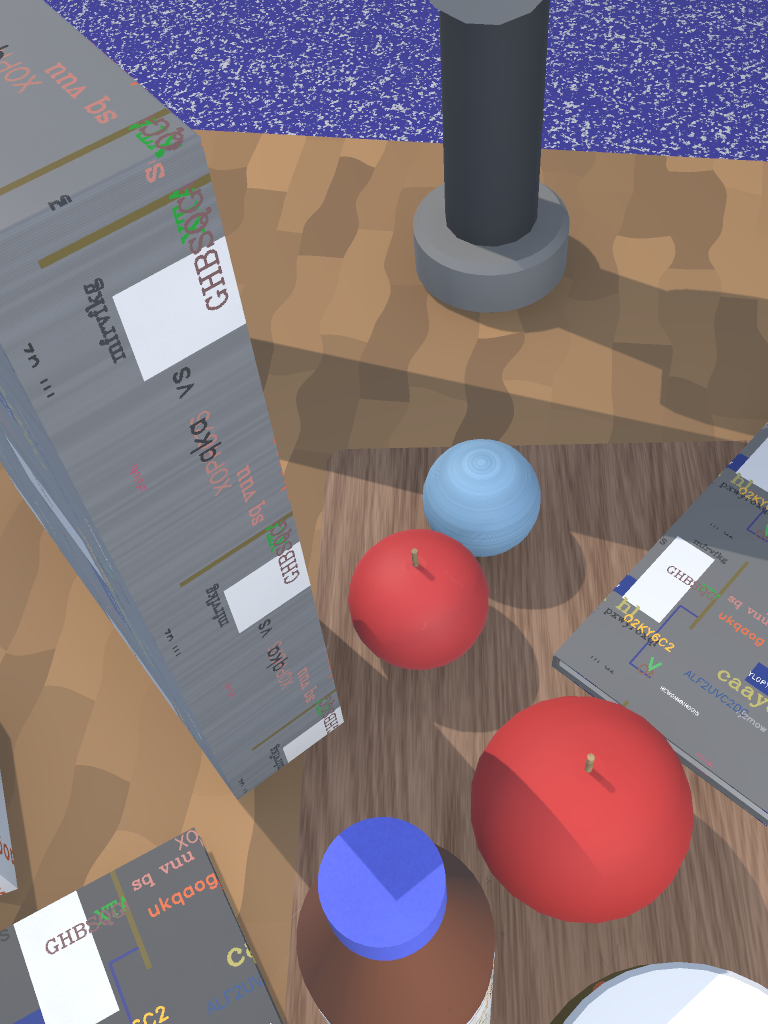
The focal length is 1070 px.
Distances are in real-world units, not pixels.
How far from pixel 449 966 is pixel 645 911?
16.1cm

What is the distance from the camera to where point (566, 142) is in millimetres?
1660

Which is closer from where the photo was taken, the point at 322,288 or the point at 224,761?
the point at 224,761

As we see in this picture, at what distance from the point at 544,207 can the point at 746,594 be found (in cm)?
24.4

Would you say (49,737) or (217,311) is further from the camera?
(49,737)

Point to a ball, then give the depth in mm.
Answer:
(482, 496), 456 mm

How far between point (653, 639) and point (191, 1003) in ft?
0.76

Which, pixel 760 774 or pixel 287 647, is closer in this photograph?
pixel 287 647

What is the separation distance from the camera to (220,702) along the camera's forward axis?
374mm

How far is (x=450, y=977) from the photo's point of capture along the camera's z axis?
26.9 centimetres

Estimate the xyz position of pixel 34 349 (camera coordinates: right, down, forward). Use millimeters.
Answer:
(-74, -34, 225)

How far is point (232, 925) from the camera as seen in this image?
1.305 ft

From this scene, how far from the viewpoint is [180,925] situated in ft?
1.31

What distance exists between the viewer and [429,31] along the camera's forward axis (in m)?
1.86

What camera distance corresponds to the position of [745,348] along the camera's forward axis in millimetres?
559

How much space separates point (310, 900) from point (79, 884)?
172mm

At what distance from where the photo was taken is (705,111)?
168.0 cm

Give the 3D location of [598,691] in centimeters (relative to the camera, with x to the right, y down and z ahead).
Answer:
(9.0, 7.6, 45.0)
